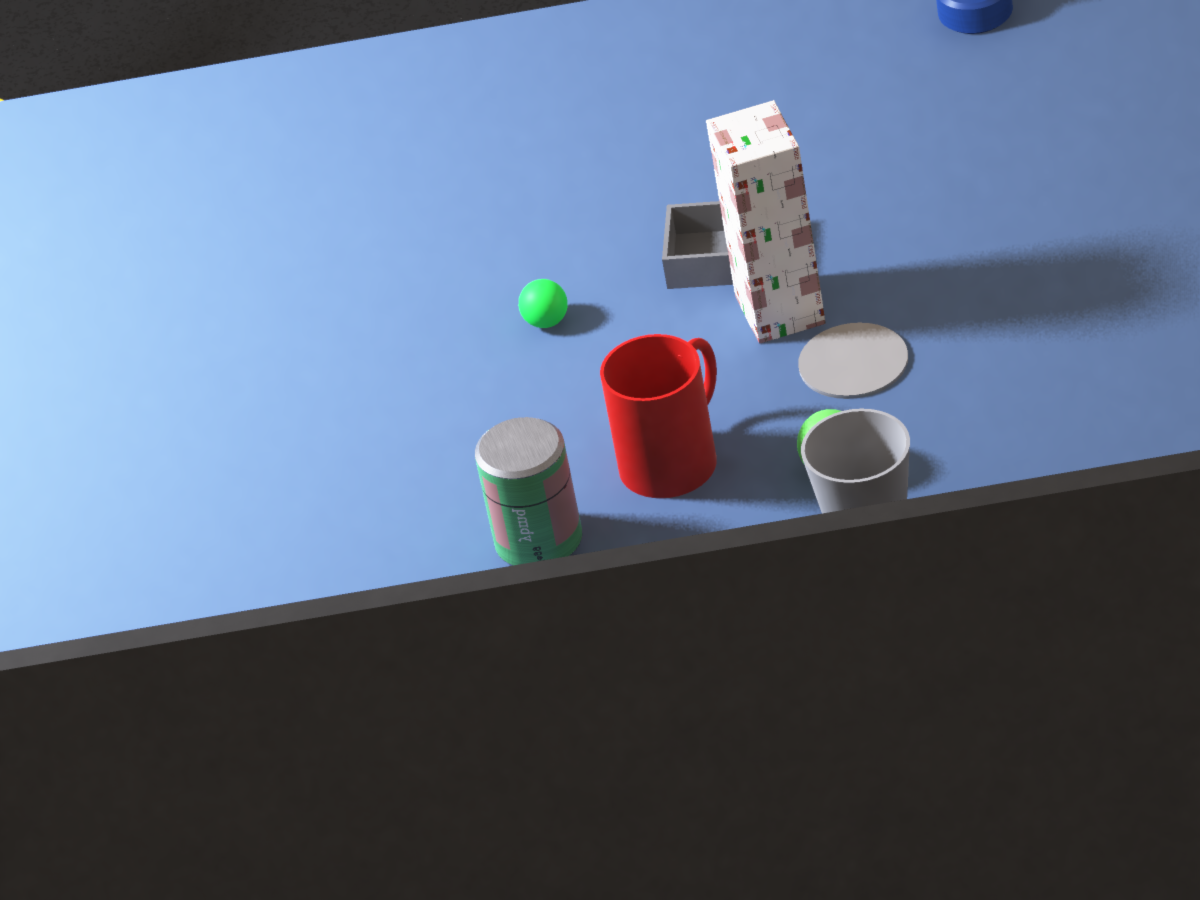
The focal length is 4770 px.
[request] depth from camera for the mug near (661, 413)
a: 2.57 m
b: 3.93 m
[reply] b
[request] depth from camera for the cup near (857, 459)
a: 7.29 m
b: 13.57 m
c: 3.92 m
[reply] c
[request] depth from camera for the ball near (543, 303)
a: 4.15 m
b: 7.26 m
[reply] a
[request] depth from camera for the box near (766, 221)
a: 7.80 m
b: 4.03 m
[reply] b
[request] depth from camera for the spot at pixel (427, 868)
a: 5.62 m
b: 3.63 m
[reply] b
